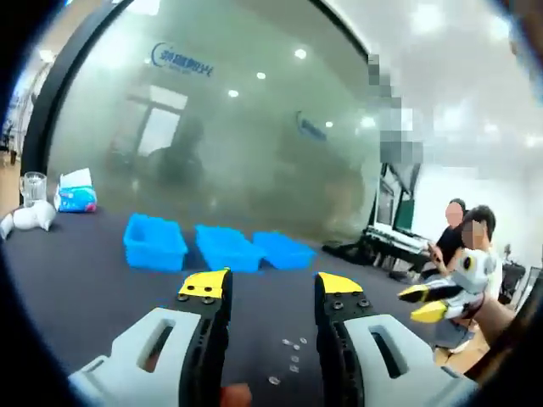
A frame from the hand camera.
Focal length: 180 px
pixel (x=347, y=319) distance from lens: 5.6 centimeters
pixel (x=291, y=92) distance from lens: 68.9 centimeters
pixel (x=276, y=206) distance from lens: 75.3 centimeters
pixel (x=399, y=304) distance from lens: 31.7 centimeters
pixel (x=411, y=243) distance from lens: 57.5 centimeters
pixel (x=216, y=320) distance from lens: 6.0 centimeters
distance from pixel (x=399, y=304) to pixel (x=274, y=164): 64.7 centimeters
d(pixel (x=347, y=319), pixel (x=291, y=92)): 80.6 centimeters
